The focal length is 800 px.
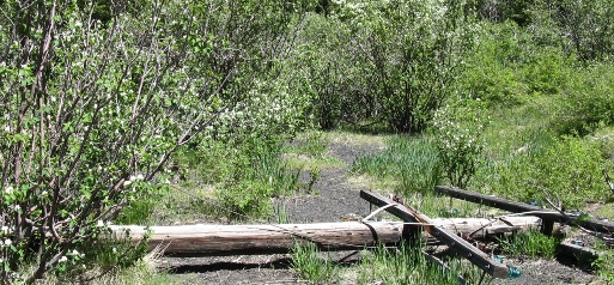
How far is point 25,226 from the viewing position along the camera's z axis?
210 inches

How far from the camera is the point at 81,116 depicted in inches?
200

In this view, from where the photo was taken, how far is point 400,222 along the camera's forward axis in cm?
703

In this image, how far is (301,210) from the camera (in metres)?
8.72

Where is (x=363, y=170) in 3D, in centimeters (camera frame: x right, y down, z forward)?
(73, 37, 1053)

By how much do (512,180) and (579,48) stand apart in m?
13.1

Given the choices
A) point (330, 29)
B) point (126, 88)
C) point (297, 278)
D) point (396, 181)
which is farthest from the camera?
point (330, 29)

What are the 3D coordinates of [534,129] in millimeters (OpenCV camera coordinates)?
(3660, -200, 13109)

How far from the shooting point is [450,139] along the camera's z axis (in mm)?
9326

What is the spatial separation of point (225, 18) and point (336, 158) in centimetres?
260

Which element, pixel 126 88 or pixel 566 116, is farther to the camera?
pixel 566 116

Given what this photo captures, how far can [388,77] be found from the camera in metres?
14.6

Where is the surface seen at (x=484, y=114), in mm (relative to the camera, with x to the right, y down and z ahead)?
(2231, -353, 10232)

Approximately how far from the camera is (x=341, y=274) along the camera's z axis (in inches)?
254

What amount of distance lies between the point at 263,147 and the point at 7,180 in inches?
203

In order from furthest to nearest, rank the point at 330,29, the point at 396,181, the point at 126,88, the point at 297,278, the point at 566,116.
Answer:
the point at 330,29, the point at 566,116, the point at 396,181, the point at 297,278, the point at 126,88

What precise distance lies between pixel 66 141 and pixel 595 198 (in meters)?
5.66

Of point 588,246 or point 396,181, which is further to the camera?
point 396,181

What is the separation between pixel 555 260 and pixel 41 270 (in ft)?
14.3

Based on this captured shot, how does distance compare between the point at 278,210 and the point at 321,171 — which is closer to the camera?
the point at 278,210

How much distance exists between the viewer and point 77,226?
514 centimetres

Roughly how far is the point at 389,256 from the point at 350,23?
8510 millimetres

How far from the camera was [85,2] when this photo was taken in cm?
622
